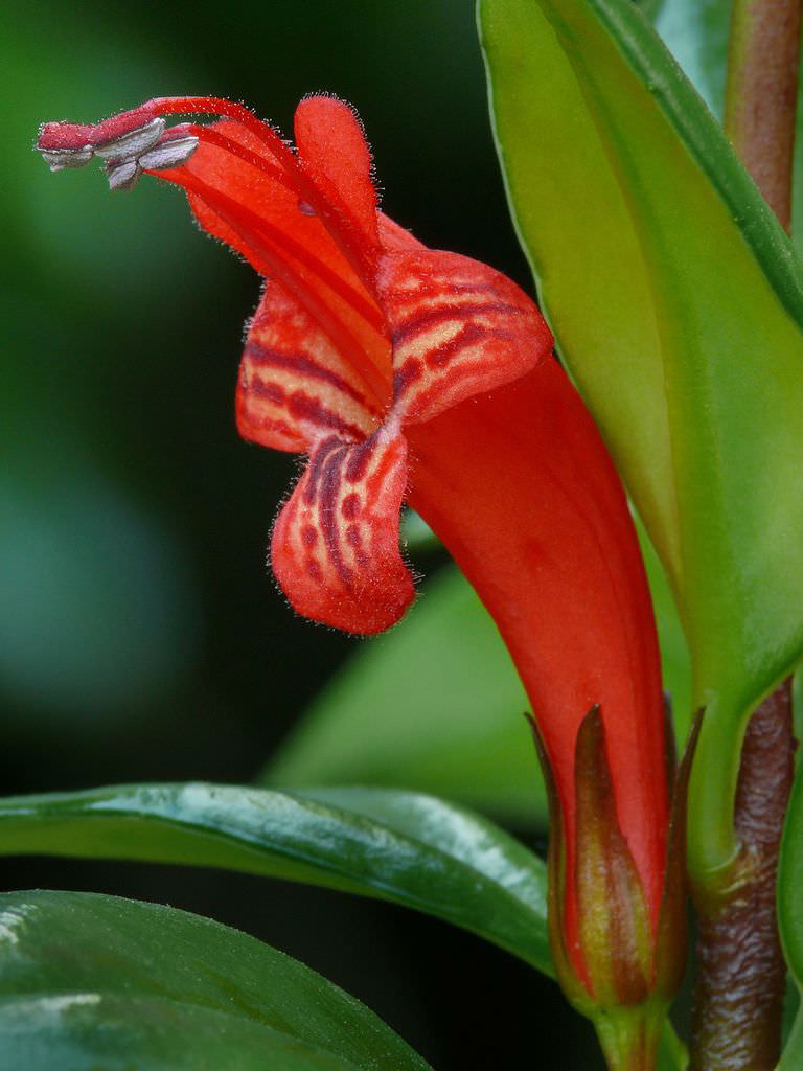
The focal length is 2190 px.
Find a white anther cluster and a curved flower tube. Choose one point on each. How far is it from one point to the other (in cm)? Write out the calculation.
White anther cluster: at (129, 151), depth ≈ 13.3 cm
Curved flower tube: at (422, 437), depth ≈ 13.2 cm
Difference across the image ≈ 2.5 cm
Depth difference = 13.3 - 13.2 = 0.1 cm
Total distance = √(difference across the image² + depth difference²) = √(2.5² + 0.1²) = 2.5 cm
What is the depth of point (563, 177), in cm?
12.7
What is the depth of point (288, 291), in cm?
13.9
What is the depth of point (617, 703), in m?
0.14
